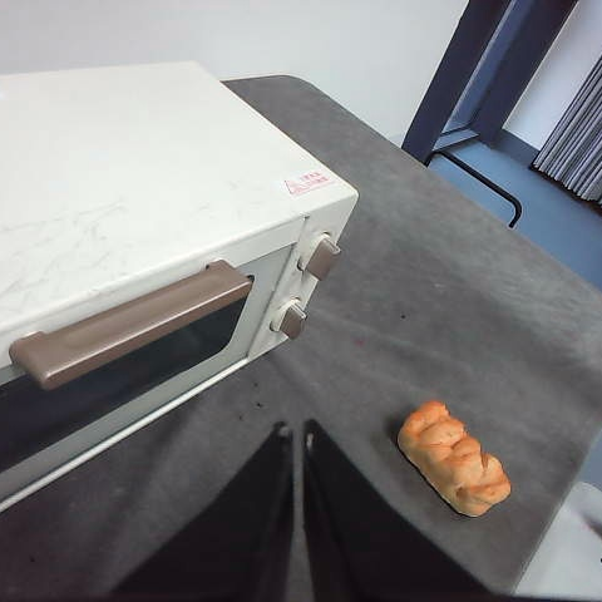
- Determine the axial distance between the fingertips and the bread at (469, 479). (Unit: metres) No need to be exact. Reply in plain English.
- Along the gripper's pointing direction, the bread at (469, 479) lies ahead of the fingertips by 0.30 metres.
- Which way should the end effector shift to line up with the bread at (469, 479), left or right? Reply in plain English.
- To center on the bread at (469, 479), the arm must translate right.
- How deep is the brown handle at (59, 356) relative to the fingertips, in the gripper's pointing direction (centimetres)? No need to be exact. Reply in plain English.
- Along the tool axis, the brown handle at (59, 356) sits beyond the tool tip by 13 centimetres.
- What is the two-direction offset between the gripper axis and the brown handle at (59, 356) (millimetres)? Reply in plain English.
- To line the gripper up with the brown handle at (59, 356) in its own frame, it should move 112 millimetres left and 45 millimetres down.
